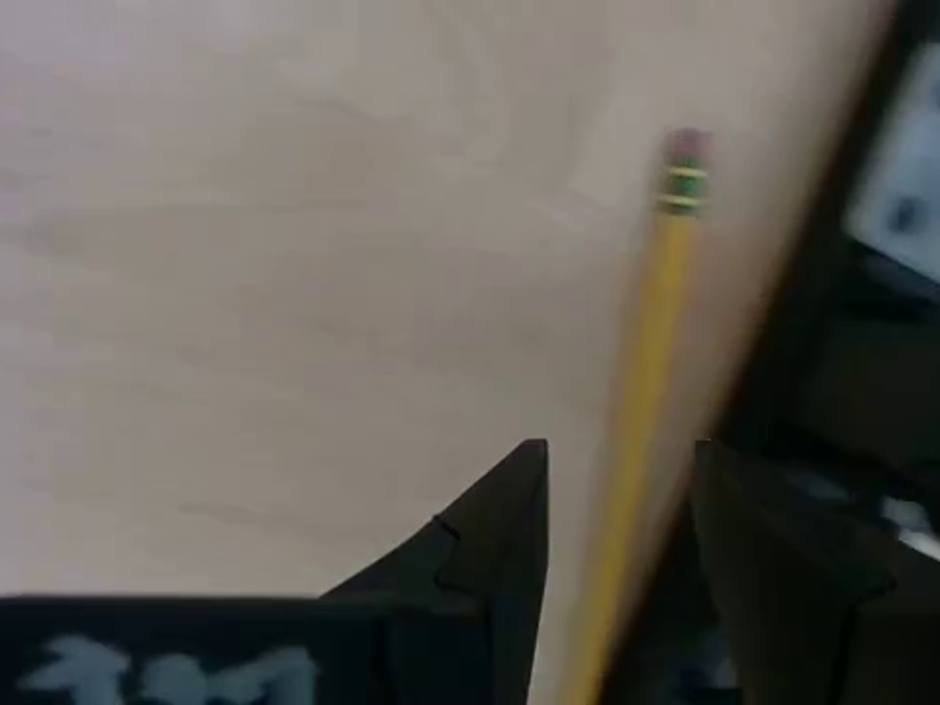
Question: On which side should I place a label so it stays clear of the black frame rail seen at x=907, y=392, right or left?
Answer: left

Question: To stop the black frame rail seen at x=907, y=392 from being pushed sideways into the yellow pencil seen at x=649, y=353, which side of the black frame rail seen at x=907, y=392 should a stopper go on, right or left, as the camera sees it?
Answer: left

Question: For someone standing behind the camera and looking the same way, is the yellow pencil seen at x=649, y=353 to their left or right?
Answer: right

